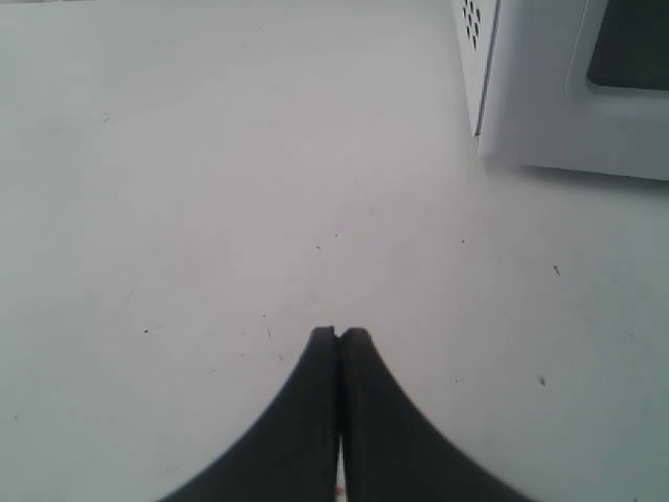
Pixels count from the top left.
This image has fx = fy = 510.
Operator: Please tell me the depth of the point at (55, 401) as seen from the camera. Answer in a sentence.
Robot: The picture puts the point at (55, 401) at a depth of 26.5 centimetres.
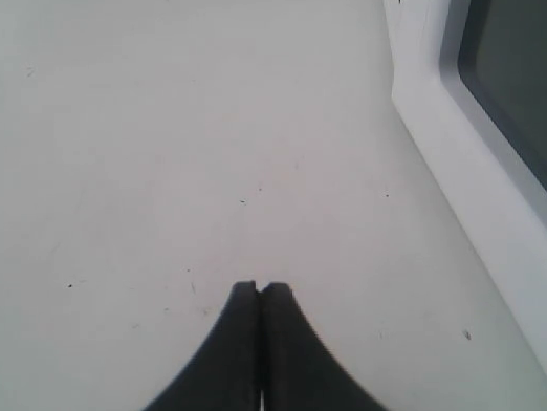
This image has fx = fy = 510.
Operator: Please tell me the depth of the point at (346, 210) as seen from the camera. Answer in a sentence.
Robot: The picture puts the point at (346, 210) at a depth of 32.3 centimetres.
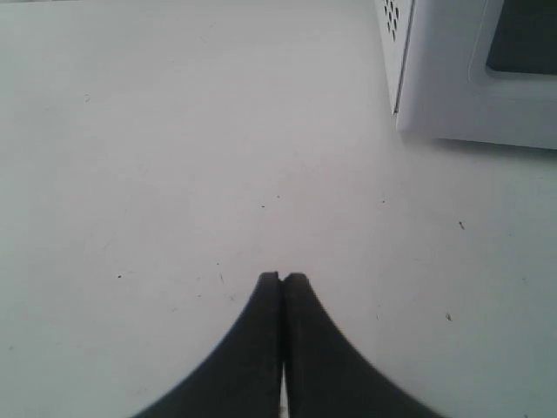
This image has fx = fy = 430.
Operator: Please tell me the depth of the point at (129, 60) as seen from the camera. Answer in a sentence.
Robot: The picture puts the point at (129, 60) at a depth of 53.4 centimetres.
